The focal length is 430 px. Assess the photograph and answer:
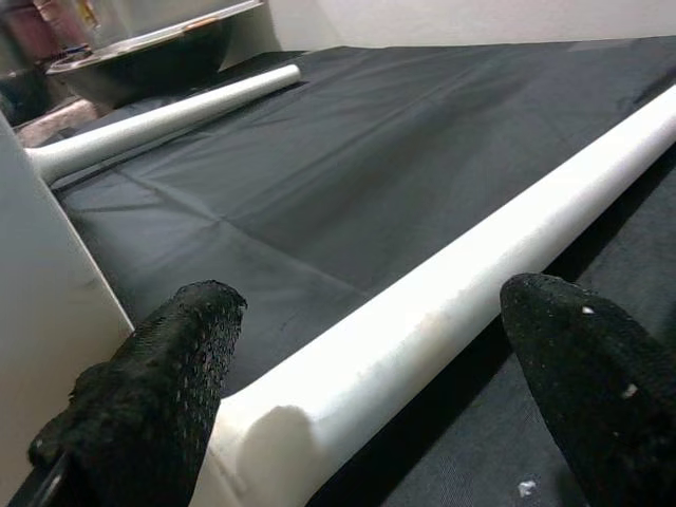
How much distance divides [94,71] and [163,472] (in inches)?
36.43

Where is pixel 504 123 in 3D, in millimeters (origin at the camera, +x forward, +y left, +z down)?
(369, -145, -112)

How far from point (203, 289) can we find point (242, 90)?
0.597m

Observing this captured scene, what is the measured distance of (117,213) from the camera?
1.396 feet

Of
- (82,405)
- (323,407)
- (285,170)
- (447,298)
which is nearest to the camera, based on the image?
(82,405)

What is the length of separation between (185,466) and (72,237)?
0.047m

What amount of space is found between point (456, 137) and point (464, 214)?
0.128 meters

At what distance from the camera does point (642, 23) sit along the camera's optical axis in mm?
465

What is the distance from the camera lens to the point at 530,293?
8.9cm

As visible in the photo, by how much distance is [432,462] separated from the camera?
0.151 meters

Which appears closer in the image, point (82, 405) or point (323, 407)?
point (82, 405)

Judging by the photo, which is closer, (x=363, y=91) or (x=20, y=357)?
(x=20, y=357)

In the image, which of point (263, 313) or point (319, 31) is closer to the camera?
point (263, 313)

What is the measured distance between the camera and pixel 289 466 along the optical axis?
0.391ft

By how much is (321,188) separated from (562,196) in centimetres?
19.8

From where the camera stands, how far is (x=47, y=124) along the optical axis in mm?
1004

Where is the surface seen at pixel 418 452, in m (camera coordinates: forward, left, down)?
(0.155, -0.030, 0.071)

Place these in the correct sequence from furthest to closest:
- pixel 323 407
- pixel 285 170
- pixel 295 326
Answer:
pixel 285 170, pixel 295 326, pixel 323 407

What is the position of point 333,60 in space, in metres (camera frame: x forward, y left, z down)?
(0.748, 0.002, -0.334)

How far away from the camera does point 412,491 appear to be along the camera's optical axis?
5.68 inches

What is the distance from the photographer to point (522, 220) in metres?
0.190

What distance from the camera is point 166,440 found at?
6.4 cm

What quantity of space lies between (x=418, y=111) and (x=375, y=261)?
9.96 inches
